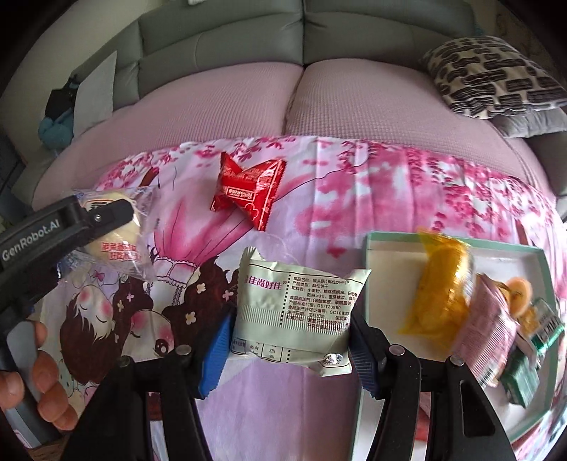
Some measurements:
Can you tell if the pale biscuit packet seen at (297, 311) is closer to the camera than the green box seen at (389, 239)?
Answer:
yes
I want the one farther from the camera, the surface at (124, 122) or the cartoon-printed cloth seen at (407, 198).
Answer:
surface at (124, 122)
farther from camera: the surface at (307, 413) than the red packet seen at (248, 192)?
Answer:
no
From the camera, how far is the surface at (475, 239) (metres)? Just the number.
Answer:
0.16
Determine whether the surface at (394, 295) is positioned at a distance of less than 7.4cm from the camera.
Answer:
no
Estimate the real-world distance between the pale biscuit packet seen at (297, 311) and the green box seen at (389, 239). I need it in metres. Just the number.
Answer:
0.12
